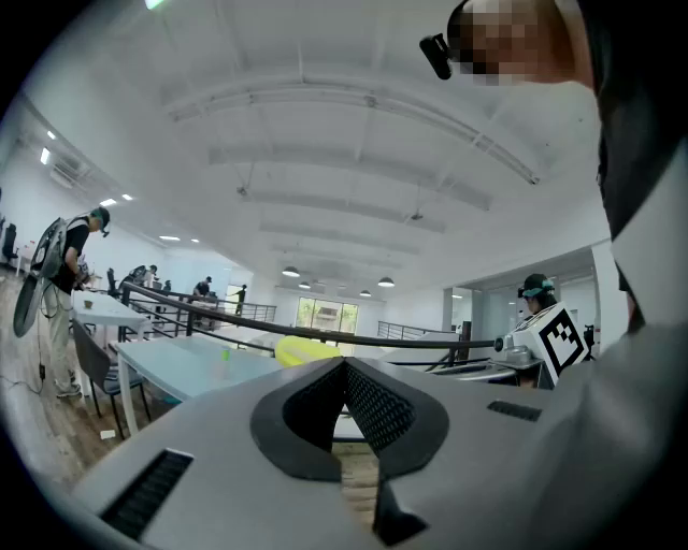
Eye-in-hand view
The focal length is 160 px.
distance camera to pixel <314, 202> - 3.71 m
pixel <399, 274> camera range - 6.48 m
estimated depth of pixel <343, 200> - 3.66 m
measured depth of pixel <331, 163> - 2.36 m
